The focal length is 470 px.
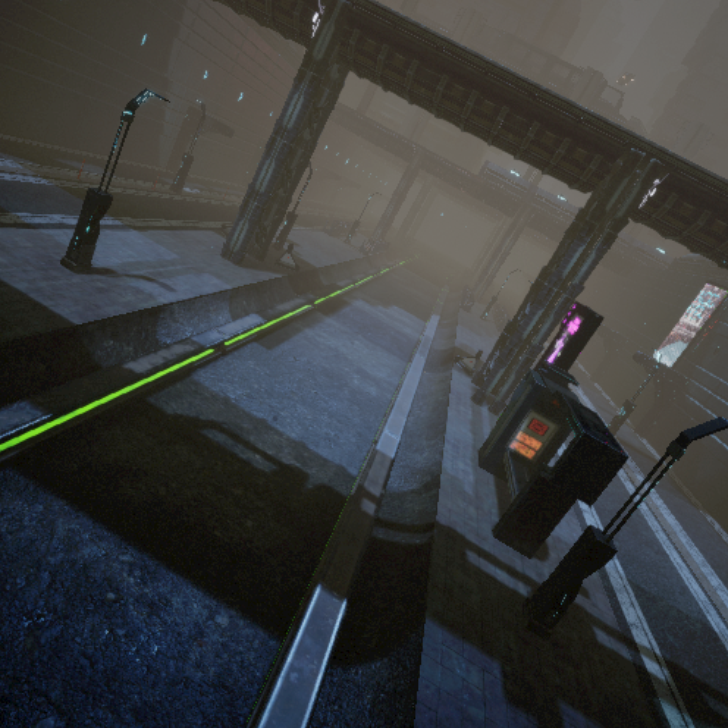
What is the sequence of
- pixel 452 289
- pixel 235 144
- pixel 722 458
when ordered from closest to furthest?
pixel 722 458 < pixel 235 144 < pixel 452 289

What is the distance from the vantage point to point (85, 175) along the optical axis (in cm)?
2286

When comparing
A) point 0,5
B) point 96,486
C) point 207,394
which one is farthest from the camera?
point 0,5

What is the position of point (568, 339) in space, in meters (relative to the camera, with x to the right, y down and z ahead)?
(7.23, -0.92, 16.43)

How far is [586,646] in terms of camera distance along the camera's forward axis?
1057 cm

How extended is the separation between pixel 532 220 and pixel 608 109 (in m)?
21.3

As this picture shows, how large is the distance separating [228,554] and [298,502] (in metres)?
2.49

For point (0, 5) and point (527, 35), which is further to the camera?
point (527, 35)

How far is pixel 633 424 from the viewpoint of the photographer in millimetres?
34757

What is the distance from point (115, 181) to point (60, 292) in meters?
15.4

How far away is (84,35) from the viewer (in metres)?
22.7

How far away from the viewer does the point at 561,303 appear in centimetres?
1929

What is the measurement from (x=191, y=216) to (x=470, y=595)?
77.3 ft

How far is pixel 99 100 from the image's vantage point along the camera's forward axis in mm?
25683

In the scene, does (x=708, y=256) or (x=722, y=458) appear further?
(x=722, y=458)

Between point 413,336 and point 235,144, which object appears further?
point 235,144

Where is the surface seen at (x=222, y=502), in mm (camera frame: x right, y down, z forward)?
(-3069, 2961, 10573)

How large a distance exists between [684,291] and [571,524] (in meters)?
30.9

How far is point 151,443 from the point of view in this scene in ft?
36.2

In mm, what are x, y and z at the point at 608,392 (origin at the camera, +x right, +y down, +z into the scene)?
(21469, 2342, 41206)

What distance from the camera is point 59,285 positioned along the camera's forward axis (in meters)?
12.8

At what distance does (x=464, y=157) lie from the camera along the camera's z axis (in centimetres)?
7204

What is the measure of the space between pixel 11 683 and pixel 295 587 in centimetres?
453
